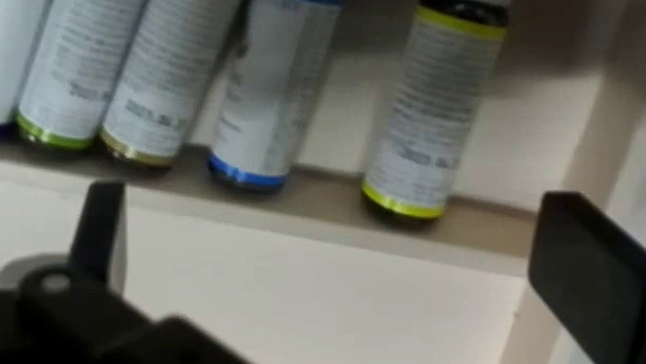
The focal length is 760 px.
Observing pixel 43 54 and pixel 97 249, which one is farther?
pixel 43 54

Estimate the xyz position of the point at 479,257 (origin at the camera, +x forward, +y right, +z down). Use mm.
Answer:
(239, 45, 22)

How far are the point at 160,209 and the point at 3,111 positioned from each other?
0.174 feet

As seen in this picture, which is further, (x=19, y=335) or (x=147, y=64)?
(x=147, y=64)

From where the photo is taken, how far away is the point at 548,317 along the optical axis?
0.820 feet

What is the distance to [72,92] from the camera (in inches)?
7.87

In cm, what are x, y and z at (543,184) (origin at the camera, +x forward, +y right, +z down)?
(24.9, 6.6, 0.0)

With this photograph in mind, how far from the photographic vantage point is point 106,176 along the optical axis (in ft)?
0.69

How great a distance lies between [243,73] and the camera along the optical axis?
209mm

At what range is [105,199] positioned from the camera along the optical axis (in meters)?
0.14

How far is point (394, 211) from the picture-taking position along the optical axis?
0.758 feet

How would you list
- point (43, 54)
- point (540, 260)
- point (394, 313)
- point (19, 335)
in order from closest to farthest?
point (19, 335), point (540, 260), point (43, 54), point (394, 313)

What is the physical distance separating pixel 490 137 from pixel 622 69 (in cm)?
3.9

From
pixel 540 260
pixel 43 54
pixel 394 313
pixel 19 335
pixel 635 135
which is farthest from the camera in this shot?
pixel 394 313

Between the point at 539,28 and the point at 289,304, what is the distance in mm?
114

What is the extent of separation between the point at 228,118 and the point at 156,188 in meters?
0.03

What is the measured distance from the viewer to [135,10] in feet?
0.65

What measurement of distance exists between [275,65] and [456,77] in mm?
48

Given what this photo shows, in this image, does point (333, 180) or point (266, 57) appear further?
point (333, 180)

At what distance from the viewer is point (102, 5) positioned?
19.2 centimetres

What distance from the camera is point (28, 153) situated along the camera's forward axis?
0.686 feet

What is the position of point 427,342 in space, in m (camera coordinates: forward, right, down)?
(0.268, 0.033, 0.053)

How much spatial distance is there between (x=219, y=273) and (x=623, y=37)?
0.14 metres
